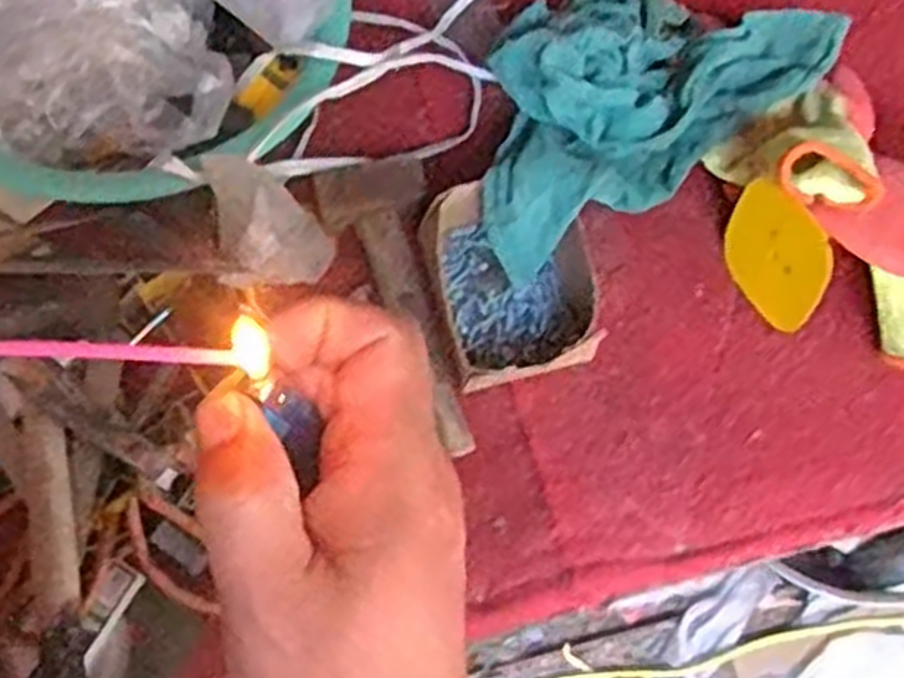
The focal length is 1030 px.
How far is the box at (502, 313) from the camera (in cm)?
70.7
